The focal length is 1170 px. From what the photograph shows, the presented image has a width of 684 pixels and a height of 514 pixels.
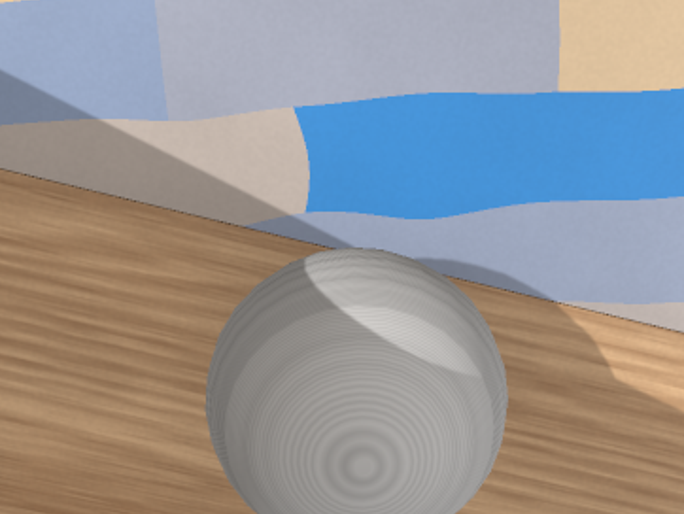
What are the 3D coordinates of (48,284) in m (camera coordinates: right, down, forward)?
(-0.043, 0.004, 0.170)

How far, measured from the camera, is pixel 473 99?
6.48 inches

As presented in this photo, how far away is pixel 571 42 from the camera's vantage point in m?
0.163

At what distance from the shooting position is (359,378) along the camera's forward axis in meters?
0.136

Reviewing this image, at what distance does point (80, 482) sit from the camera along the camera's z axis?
0.180 meters

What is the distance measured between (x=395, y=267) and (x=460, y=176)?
0.027 metres

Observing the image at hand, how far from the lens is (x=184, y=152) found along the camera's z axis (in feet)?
0.544

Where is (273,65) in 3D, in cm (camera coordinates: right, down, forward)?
(-1.0, -2.7, 16.3)

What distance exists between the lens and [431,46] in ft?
0.533

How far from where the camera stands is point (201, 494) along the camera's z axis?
0.594ft

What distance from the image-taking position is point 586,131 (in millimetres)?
166

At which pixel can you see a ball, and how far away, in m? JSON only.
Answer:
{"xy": [356, 399], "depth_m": 0.135}
